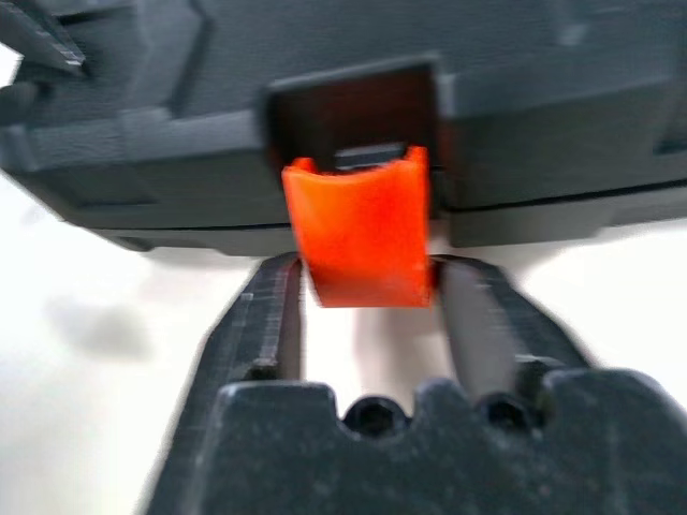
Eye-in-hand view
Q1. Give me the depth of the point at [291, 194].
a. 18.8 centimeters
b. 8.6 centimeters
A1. b

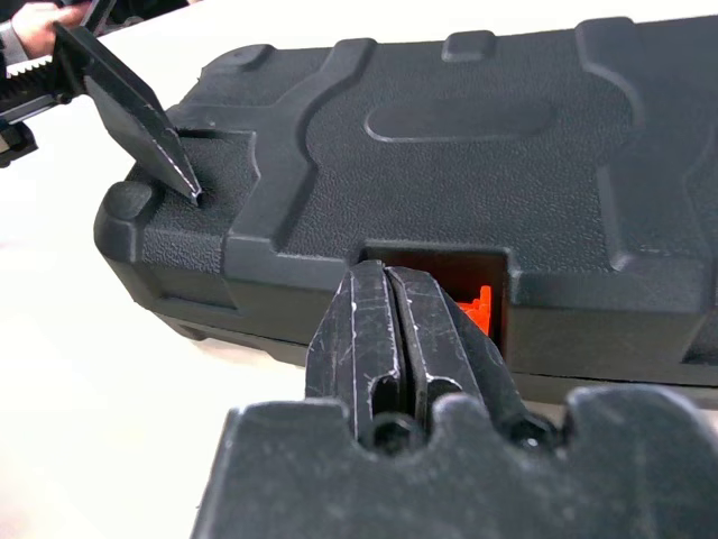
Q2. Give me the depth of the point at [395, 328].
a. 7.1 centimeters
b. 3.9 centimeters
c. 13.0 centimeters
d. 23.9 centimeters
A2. a

